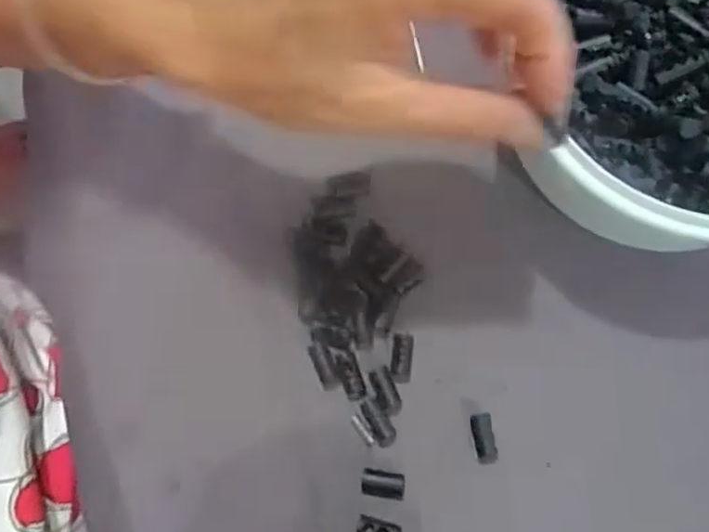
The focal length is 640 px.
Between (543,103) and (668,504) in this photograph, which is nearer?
(543,103)

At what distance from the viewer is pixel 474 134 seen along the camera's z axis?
0.689ft

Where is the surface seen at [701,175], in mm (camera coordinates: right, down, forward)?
(149, -39, 261)

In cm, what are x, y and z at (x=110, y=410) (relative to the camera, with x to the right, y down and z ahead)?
(-11.1, 6.5, 31.1)

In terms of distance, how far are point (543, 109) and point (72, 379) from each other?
0.25 m

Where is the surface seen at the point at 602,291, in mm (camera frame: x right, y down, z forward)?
(120, 12, 301)

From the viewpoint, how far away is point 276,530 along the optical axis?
0.29 metres

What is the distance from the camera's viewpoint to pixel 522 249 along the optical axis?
0.31 m

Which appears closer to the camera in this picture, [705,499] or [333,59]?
[333,59]

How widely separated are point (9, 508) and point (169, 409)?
7.6 cm

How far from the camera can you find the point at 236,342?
0.32 metres

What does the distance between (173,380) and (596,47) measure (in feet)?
0.83

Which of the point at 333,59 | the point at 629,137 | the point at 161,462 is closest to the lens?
the point at 333,59

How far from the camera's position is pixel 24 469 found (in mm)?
312

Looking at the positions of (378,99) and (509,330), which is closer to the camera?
(378,99)

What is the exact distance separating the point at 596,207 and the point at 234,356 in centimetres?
18.8

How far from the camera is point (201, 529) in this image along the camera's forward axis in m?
0.29

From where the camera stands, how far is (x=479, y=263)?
0.31 meters

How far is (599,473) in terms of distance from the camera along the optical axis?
29.2cm

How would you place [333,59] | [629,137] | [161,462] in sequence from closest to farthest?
[333,59] < [629,137] < [161,462]

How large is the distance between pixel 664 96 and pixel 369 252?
0.512ft

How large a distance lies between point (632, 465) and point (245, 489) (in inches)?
6.85

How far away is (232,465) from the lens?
0.30m
